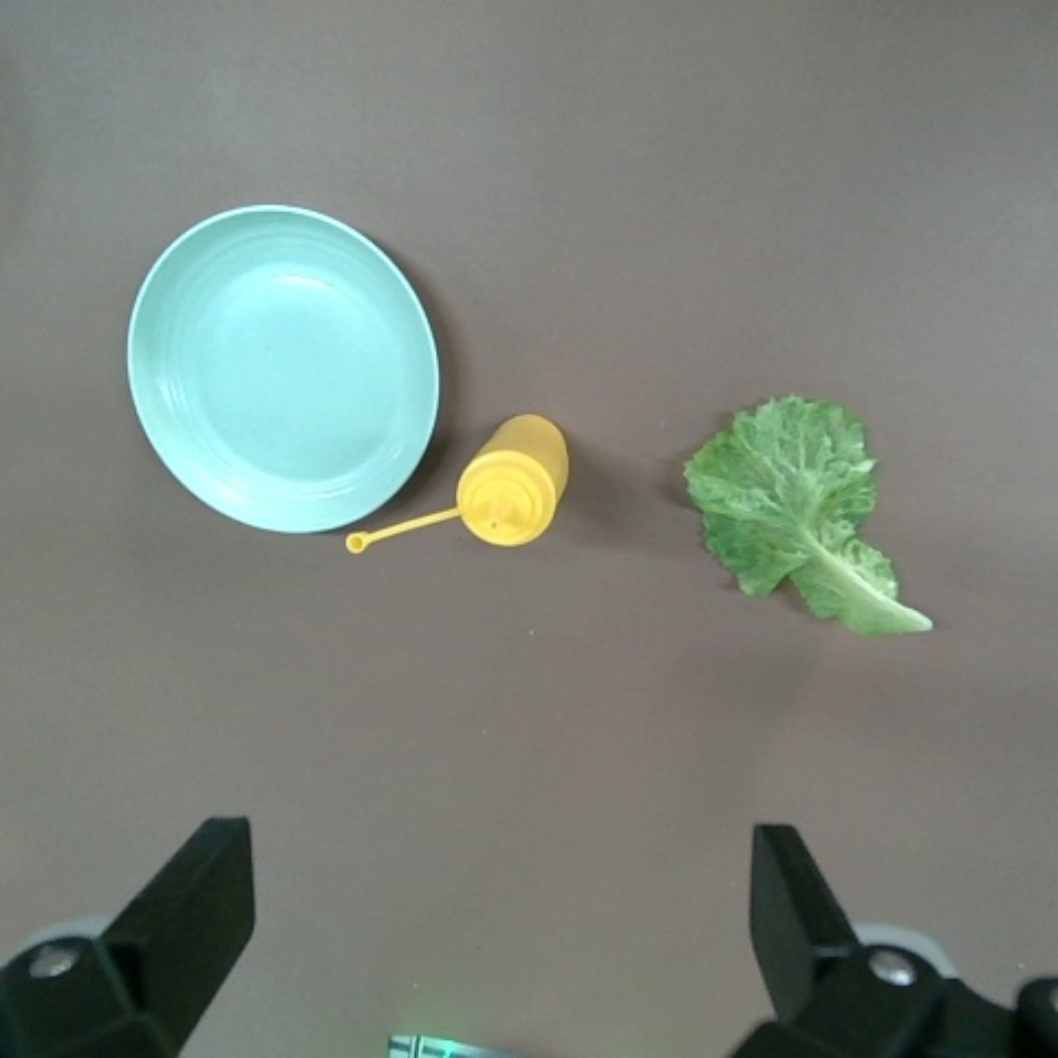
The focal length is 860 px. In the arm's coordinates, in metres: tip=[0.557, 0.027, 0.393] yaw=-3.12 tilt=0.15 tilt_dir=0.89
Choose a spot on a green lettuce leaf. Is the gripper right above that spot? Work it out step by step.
Green lettuce leaf: pixel (783, 494)
Where the gripper would land: (602, 484)
Gap right in the picture ≈ 0.112 m
Gap up in the picture ≈ -0.002 m
Picture right, in the arm's axes = (cos(yaw), sin(yaw)) = (cos(-3.12), sin(-3.12)) = (-1.000, -0.022)
Picture up, in the arm's axes = (-sin(yaw), cos(yaw)) = (0.022, -1.000)
Move = gap right × picture right + gap up × picture up = 0.112 × (-1.000, -0.022) + (-0.002) × (0.022, -1.000) = (-0.112, 0.000) m
New position = tip + move = (0.557, 0.027) + (-0.112, 0.000) = (0.445, 0.027) m
Length of the move = √((-0.112)² + 0.000²) = 0.112 m
Lined up (within 0.02 m)? 0.112 ≥ 0.02, so no
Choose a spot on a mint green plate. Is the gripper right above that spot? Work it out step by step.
Mint green plate: pixel (283, 353)
Where the gripper would land: (602, 484)
Gap right in the picture ≈ -0.201 m
Gap up in the picture ≈ 0.084 m
Picture right, in the arm's axes = (cos(yaw), sin(yaw)) = (cos(-3.12), sin(-3.12)) = (-1.000, -0.022)
Picture up, in the arm's axes = (-sin(yaw), cos(yaw)) = (0.022, -1.000)
Move = gap right × picture right + gap up × picture up = -0.201 × (-1.000, -0.022) + 0.084 × (0.022, -1.000) = (0.203, -0.080) m
New position = tip + move = (0.557, 0.027) + (0.203, -0.080) = (0.760, -0.053) m
Length of the move = √(0.203² + (-0.080)²) = 0.218 m
Lined up (within 0.02 m)? 0.218 ≥ 0.02, so no
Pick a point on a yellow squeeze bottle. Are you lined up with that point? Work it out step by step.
Yellow squeeze bottle: pixel (512, 483)
Where the gripper would land: (602, 484)
Gap right in the picture ≈ -0.035 m
Gap up in the picture ≈ 0.026 m
Picture right, in the arm's axes = (cos(yaw), sin(yaw)) = (cos(-3.12), sin(-3.12)) = (-1.000, -0.022)
Picture up, in the arm's axes = (-sin(yaw), cos(yaw)) = (0.022, -1.000)
Move = gap right × picture right + gap up × picture up = -0.035 × (-1.000, -0.022) + 0.026 × (0.022, -1.000) = (0.036, -0.025) m
New position = tip + move = (0.557, 0.027) + (0.036, -0.025) = (0.593, 0.002) m
Length of the move = √(0.036² + (-0.025)²) = 0.044 m
Lined up (within 0.02 m)? 0.044 ≥ 0.02, so no
